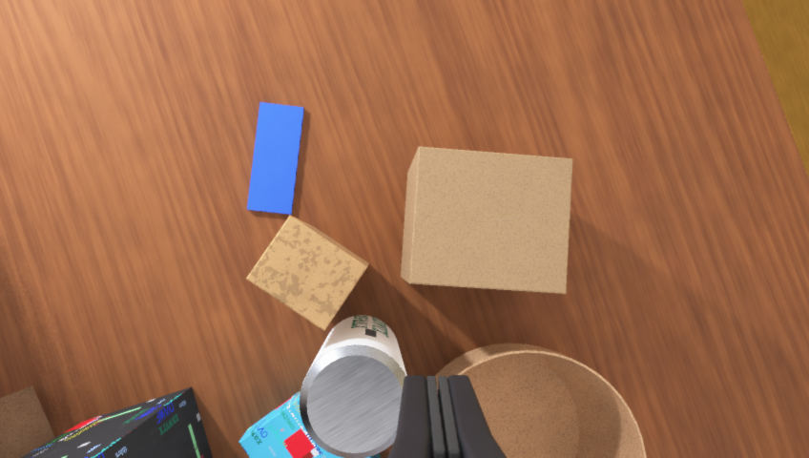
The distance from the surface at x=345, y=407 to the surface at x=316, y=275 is 6.5 centimeters.
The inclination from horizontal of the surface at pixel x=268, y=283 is 0 deg.
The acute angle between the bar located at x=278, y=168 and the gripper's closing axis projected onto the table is 84 deg.
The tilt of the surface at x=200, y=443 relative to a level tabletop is 90 deg.
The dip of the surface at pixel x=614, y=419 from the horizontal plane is 85 deg.
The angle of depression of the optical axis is 86 deg.
